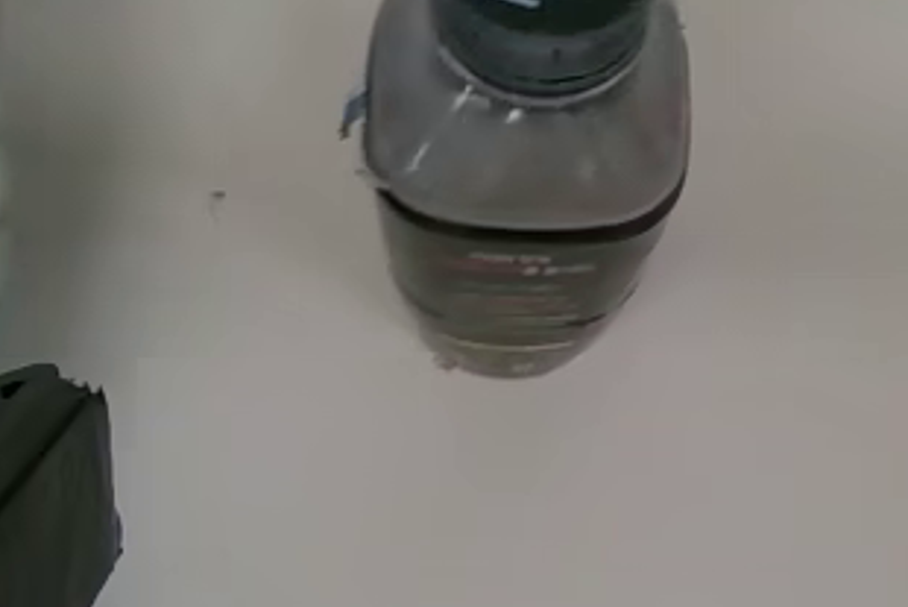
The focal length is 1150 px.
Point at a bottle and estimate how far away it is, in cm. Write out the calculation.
Position in the image: (525, 136)
Edges: (364, 114), (686, 114)
Span in the image = 686 - 364 = 322 px
Actual span ≈ 6.4 cm
Depth = focal length × actual span / span in the image = 1150 × 6.4 / 322 = 22.9 cm
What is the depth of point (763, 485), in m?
0.333
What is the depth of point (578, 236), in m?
0.232
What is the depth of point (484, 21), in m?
0.187
